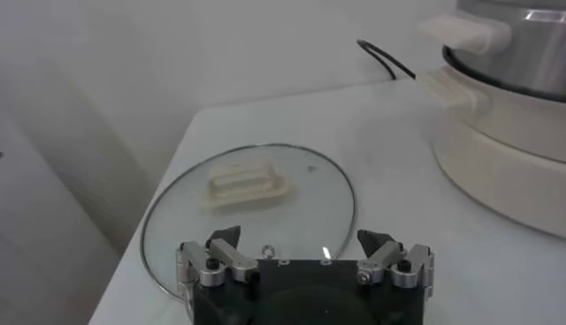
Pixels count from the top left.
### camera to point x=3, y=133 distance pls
The z-distance from the camera to point x=3, y=133 is 50.8 cm.

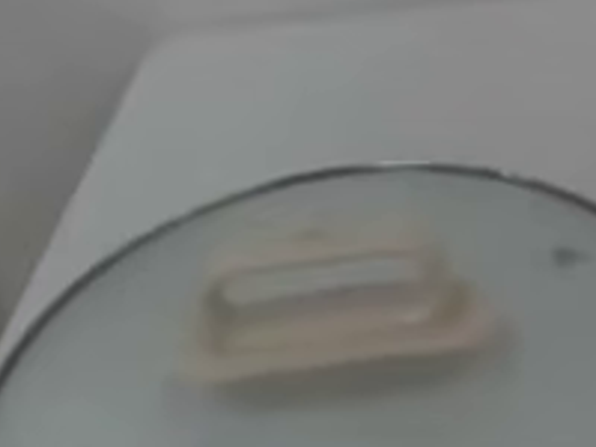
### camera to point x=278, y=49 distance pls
The z-distance from the camera to point x=278, y=49 is 61.9 cm.

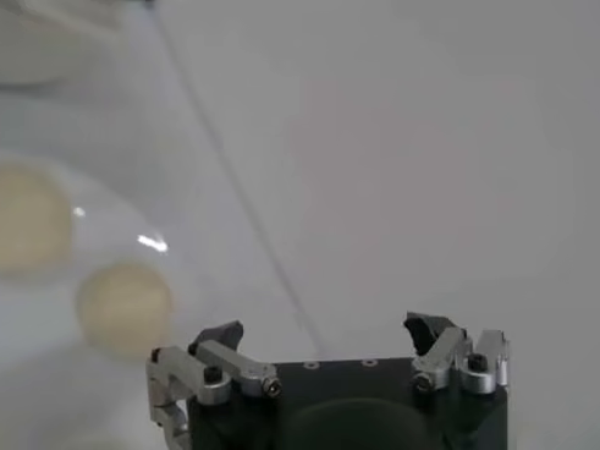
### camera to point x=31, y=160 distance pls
The z-distance from the camera to point x=31, y=160 is 33.7 cm.

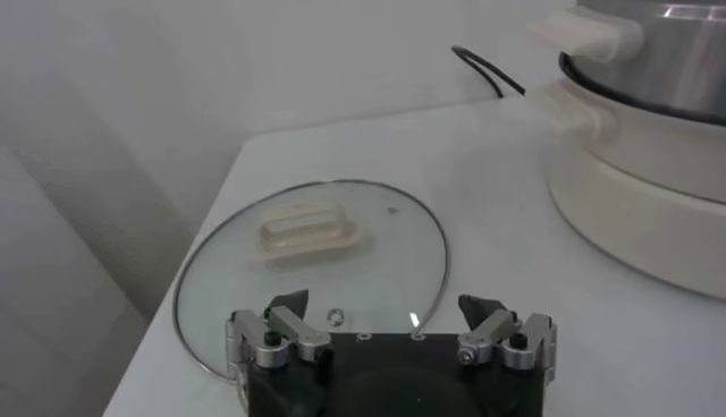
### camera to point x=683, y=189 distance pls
The z-distance from the camera to point x=683, y=189 is 27.0 cm.

